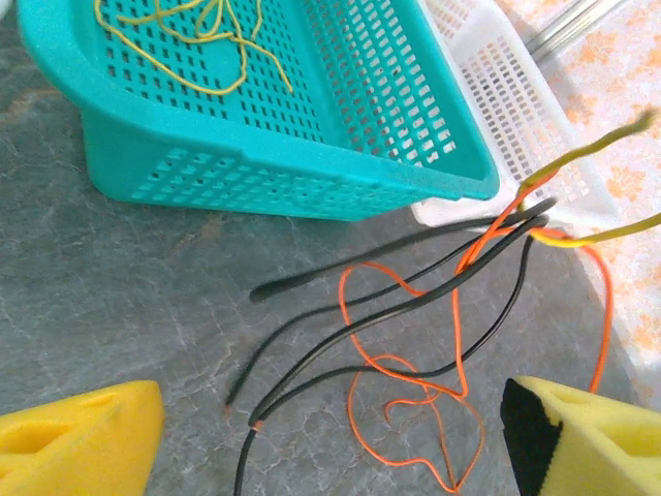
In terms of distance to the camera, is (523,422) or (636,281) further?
(636,281)

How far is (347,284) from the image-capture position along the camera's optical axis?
29.5 cm

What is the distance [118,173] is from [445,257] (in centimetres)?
26.7

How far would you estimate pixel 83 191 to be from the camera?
0.208 metres

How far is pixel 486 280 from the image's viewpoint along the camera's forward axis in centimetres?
41.9

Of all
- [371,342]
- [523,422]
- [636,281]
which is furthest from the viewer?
[636,281]

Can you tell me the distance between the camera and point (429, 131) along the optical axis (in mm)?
302

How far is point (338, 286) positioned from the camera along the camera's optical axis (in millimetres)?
288

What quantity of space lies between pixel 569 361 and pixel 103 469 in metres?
0.503

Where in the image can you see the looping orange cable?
(457,331)

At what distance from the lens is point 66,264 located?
18.9 cm

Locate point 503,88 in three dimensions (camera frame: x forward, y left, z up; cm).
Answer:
(53.1, -23.4, 21.1)

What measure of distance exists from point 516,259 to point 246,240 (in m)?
0.362

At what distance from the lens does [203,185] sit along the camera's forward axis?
0.201 metres

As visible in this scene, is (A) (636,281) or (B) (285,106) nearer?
(B) (285,106)

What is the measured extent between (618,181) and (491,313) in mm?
389

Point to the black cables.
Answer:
(351,265)

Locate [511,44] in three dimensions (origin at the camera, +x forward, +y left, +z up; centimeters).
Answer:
(53.1, -24.6, 26.9)

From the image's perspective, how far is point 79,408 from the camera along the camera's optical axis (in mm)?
77

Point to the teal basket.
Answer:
[258,165]
